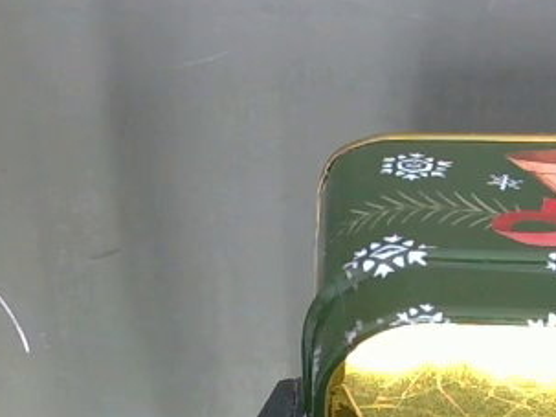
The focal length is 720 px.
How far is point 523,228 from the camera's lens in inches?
4.29

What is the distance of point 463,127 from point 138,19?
0.094 meters

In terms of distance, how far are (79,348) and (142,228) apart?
1.67 inches

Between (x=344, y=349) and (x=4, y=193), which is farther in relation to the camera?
(x=4, y=193)

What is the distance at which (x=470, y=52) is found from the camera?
20.2 centimetres

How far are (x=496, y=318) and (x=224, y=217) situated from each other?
4.91 inches

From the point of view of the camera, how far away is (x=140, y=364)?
218 mm

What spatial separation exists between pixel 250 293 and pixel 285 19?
0.077m

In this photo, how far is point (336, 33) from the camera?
0.661 ft

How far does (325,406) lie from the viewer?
0.102 meters

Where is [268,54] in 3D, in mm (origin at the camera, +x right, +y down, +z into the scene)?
(-2, -41, 203)

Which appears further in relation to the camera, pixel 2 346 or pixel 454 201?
pixel 2 346

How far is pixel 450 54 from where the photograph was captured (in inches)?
7.96

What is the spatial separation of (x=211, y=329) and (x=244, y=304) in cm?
1.3

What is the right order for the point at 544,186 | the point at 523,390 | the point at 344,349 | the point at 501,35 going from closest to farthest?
the point at 344,349 < the point at 544,186 < the point at 523,390 < the point at 501,35

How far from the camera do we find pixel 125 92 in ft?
0.671

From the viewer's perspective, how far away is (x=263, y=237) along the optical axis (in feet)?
0.693

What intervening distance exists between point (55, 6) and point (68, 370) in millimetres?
104

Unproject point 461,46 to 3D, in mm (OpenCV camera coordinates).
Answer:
(51, -44, 202)

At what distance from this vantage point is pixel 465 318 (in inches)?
3.74

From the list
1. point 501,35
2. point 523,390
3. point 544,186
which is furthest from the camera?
point 501,35

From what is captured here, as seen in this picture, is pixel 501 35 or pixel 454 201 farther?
pixel 501 35

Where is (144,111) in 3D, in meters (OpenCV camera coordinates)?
(-0.037, -0.026, 0.205)
